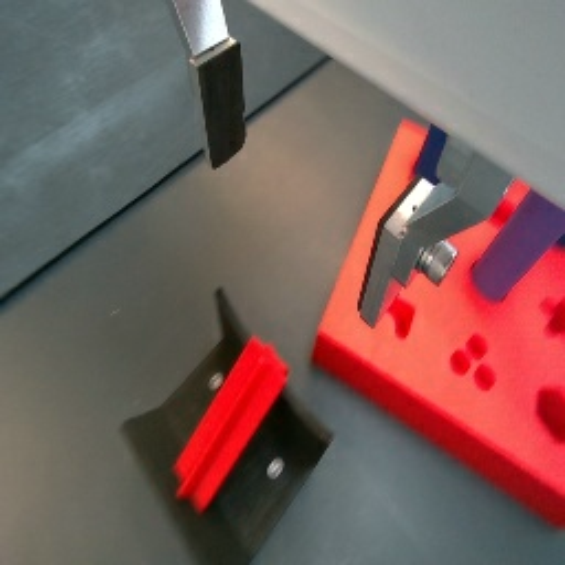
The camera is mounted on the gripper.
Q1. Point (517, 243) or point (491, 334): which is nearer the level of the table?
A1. point (491, 334)

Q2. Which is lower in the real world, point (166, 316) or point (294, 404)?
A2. point (166, 316)

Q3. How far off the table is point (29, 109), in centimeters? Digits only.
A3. 7.6

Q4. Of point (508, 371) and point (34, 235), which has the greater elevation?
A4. point (508, 371)

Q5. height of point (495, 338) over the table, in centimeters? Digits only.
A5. 4.9

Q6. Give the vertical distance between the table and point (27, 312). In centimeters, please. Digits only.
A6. 0.0

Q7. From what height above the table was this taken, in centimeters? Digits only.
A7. 30.9

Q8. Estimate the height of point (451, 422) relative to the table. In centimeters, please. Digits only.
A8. 4.4

